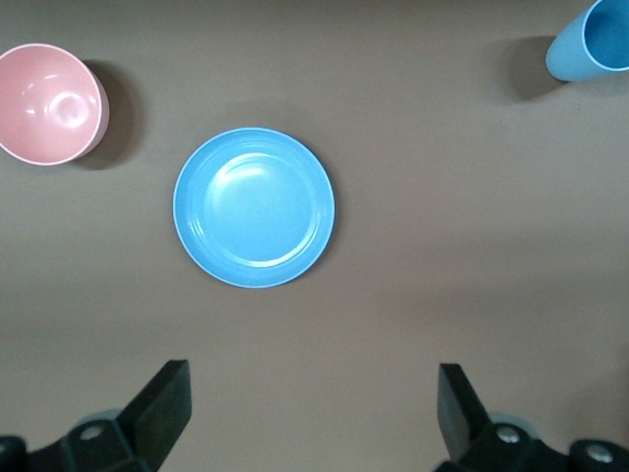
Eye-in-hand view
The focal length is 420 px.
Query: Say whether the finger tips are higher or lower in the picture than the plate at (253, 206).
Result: lower
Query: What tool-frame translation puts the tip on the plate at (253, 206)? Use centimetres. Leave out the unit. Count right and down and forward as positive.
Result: -10.4, -3.3, 38.4
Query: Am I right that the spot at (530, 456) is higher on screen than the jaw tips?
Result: no
